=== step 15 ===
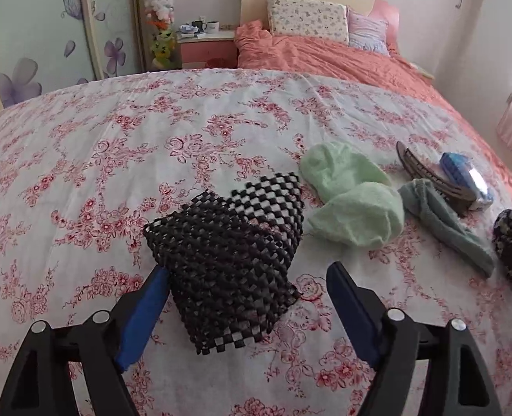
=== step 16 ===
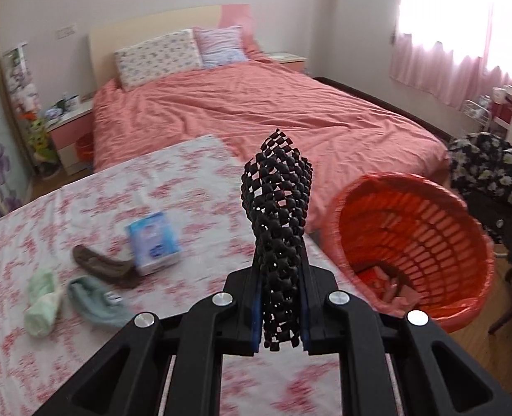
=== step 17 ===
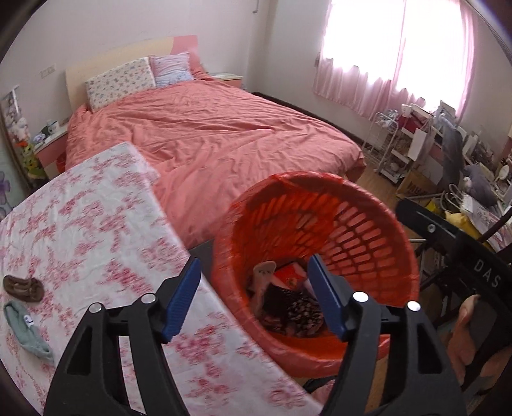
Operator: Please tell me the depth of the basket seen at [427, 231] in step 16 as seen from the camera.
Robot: 40.9cm
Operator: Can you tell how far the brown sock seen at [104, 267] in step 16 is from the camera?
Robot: 26.3cm
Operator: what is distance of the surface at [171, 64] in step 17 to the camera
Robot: 149.1cm
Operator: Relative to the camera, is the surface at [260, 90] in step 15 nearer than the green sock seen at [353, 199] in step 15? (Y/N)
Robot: N
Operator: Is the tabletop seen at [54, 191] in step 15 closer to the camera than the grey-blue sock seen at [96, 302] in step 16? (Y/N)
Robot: Y
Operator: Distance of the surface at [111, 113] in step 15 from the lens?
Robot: 23.1cm
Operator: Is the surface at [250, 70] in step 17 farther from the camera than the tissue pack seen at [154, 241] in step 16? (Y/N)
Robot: Y
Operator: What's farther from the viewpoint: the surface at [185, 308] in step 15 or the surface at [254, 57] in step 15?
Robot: the surface at [254, 57] in step 15
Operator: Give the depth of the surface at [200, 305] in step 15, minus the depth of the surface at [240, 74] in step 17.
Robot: -231.8cm
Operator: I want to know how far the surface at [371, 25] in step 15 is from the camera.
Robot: 150.1cm
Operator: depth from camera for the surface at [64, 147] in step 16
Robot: 151.5cm
